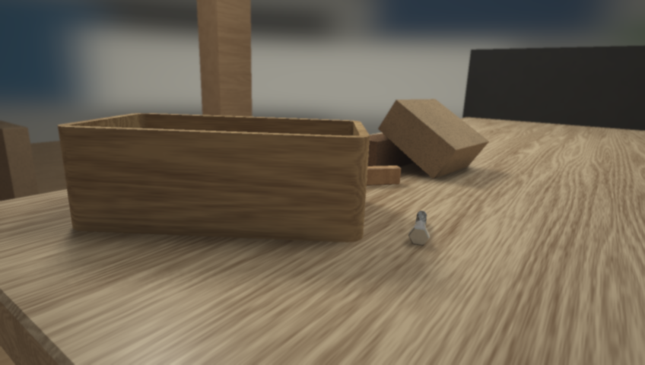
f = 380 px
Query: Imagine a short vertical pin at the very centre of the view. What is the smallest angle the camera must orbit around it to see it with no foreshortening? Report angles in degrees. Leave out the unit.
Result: 15
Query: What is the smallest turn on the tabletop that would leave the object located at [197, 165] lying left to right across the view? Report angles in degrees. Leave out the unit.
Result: 2
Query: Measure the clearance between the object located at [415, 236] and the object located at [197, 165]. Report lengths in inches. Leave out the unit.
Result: 1
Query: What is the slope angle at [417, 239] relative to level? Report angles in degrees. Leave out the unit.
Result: 90
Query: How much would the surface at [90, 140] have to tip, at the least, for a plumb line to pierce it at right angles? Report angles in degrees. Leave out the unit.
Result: 90
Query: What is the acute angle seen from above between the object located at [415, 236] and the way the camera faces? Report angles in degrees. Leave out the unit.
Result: 16
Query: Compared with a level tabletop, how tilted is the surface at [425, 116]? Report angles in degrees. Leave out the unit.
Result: 32
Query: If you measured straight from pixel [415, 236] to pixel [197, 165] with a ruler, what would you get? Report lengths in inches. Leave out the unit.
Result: 5
